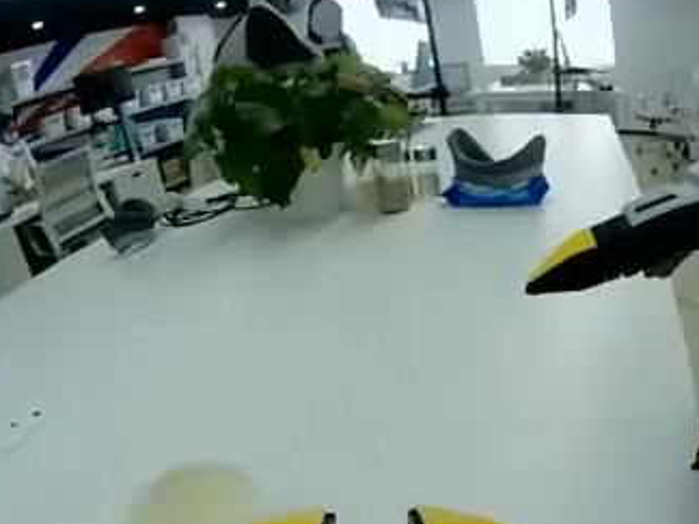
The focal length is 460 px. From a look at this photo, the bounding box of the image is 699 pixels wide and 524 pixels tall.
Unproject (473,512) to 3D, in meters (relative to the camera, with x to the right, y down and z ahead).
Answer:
(0.075, 0.151, 0.240)

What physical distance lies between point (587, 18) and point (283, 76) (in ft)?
17.186

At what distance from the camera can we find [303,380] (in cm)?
39.8

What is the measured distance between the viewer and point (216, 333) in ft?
1.660

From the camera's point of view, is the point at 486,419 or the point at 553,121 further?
the point at 553,121

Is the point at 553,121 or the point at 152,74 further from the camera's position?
the point at 152,74

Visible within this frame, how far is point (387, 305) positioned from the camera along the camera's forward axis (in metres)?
0.494

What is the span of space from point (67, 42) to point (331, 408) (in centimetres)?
633.5

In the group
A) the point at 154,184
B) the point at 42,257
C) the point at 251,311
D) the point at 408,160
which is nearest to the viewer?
the point at 251,311

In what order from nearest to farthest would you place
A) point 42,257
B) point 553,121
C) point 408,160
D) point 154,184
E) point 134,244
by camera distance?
point 408,160, point 134,244, point 553,121, point 42,257, point 154,184

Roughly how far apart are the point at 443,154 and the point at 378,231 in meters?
0.539

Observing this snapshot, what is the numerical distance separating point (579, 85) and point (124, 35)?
5.660 metres

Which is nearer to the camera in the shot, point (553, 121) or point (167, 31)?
point (553, 121)

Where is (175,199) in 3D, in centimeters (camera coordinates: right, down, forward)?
(-44.5, -16.5, 110.9)

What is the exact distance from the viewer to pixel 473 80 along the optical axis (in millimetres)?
5322

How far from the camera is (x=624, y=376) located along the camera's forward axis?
1.027 feet

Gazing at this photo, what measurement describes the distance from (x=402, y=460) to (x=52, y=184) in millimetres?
2896

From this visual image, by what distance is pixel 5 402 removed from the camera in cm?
43.8

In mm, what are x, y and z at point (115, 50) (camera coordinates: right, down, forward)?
(-3212, -2952, 5206)

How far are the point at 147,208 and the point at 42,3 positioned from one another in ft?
15.886

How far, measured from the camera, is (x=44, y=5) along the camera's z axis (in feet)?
11.980

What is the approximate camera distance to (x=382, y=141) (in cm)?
75.7

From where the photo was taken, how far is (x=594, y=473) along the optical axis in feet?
0.789
